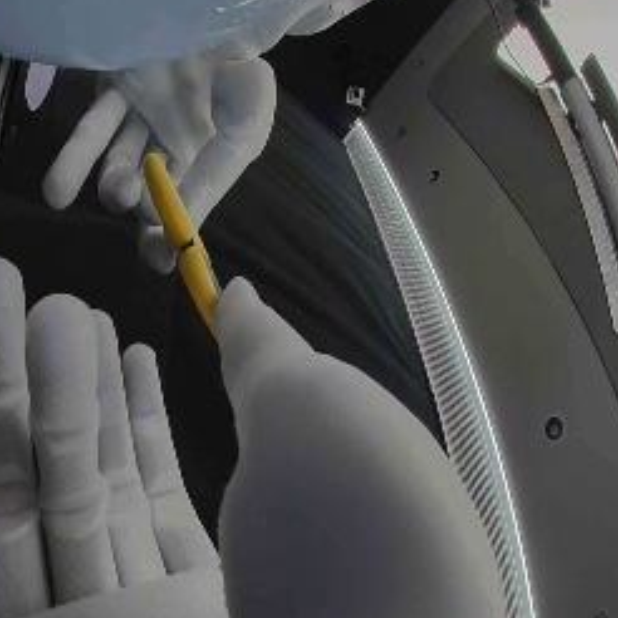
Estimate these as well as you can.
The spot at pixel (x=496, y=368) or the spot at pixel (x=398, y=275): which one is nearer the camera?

The spot at pixel (x=496, y=368)

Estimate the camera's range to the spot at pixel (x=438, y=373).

1.66 m

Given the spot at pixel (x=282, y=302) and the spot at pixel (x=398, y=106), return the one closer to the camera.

The spot at pixel (x=282, y=302)

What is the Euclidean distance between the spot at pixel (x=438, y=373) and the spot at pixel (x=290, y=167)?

1.07 m

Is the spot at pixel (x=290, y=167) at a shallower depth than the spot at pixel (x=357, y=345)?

No

